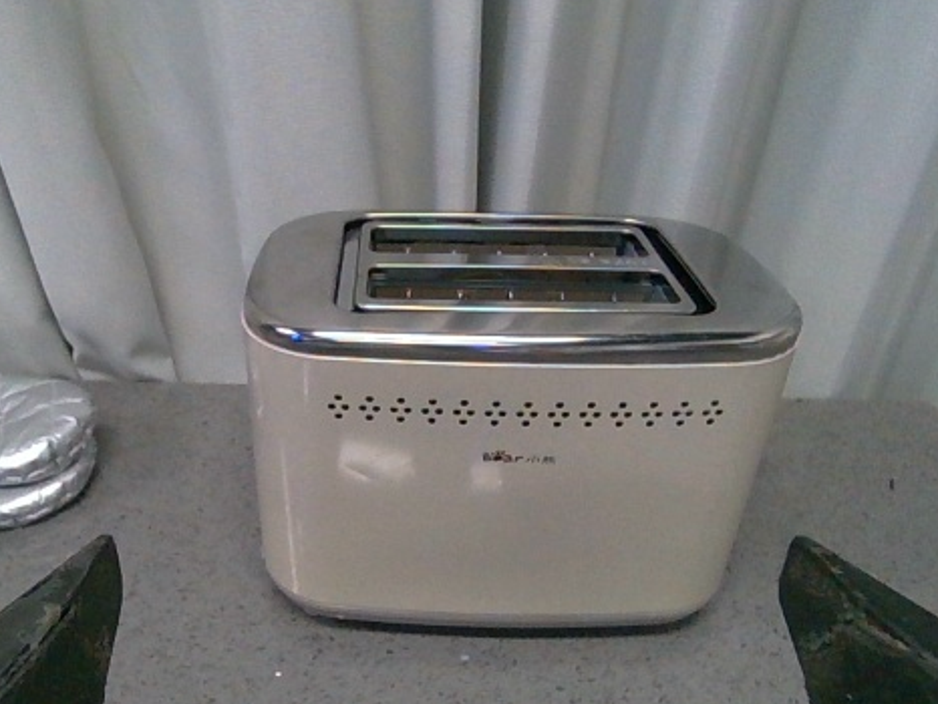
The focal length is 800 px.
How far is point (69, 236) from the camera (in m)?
0.560
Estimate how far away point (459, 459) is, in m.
0.359
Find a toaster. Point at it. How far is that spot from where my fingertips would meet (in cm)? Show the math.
Where the fingertips would meet: at (432, 557), depth ≈ 10.0 cm
Toaster: at (514, 409), depth ≈ 34.4 cm
Forward = object depth - fingertip depth = 34.4 - 10.0 = 24.4 cm
Right of the fingertips ≈ 5.4 cm
Down from the fingertips ≈ -0.9 cm
Total distance = √(forward² + right² + down²) = √(24.4² + 5.4² + (-0.9)²) = 25.0 cm
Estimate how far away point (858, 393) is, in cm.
65.0
